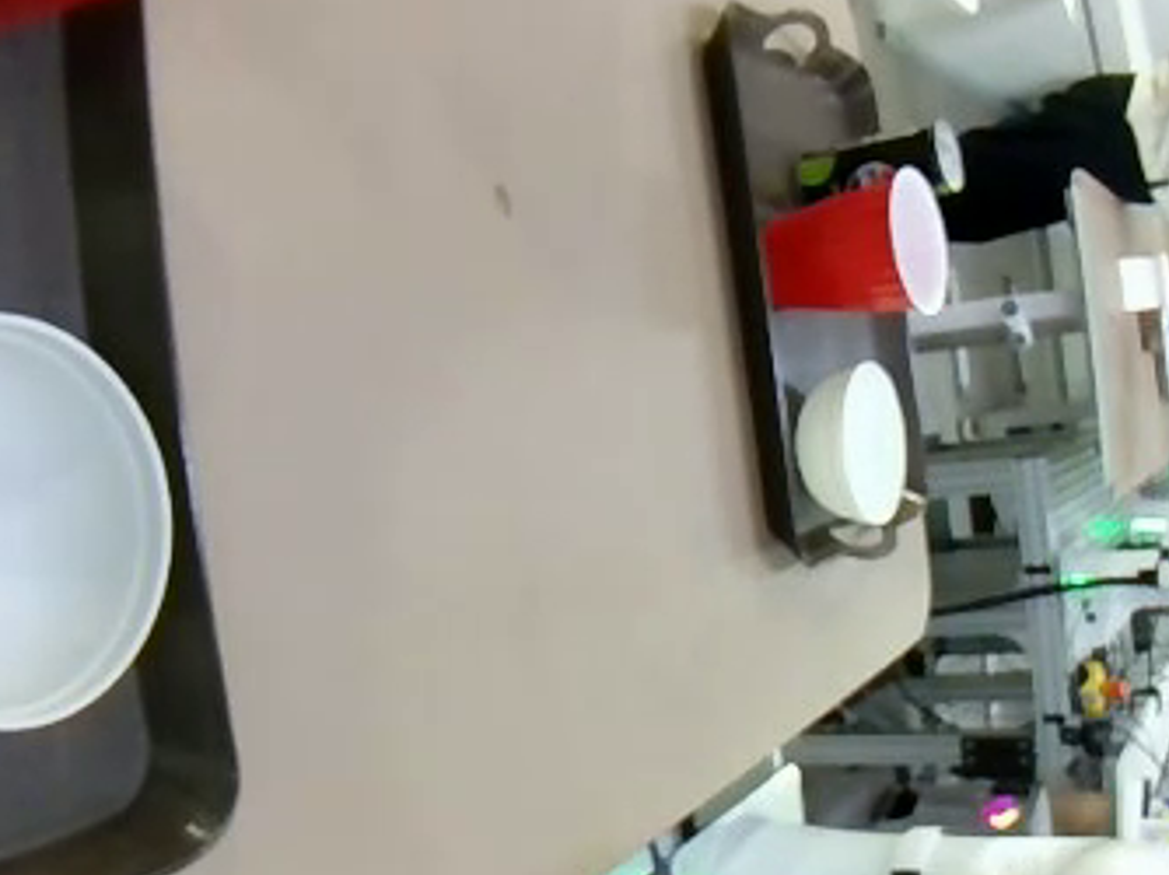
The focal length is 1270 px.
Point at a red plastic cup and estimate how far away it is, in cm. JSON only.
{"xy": [862, 253], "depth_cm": 80.2}
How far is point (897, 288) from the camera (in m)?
0.814
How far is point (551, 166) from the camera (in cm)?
66.9
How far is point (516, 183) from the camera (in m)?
0.646
